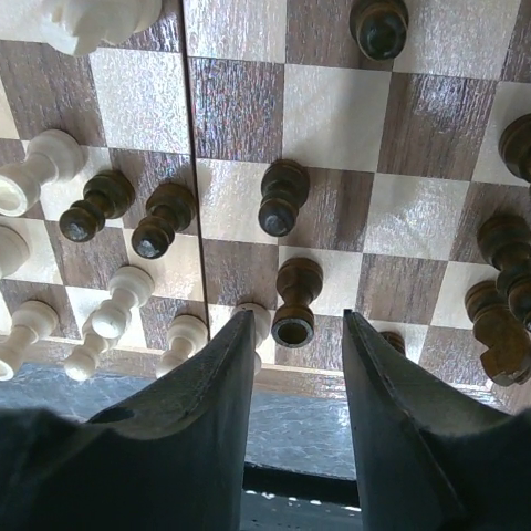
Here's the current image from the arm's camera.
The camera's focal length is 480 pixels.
<question>With respect to the picture, does the checkered wooden board at [242, 87] head down or up to reach the small dark pawn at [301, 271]?
A. up
B. down</question>
<answer>B.</answer>
<question>in the photo, which way should the gripper shift sideways to get out of the way of the checkered wooden board at [242, 87]?
A. left
B. right</question>
<answer>B.</answer>
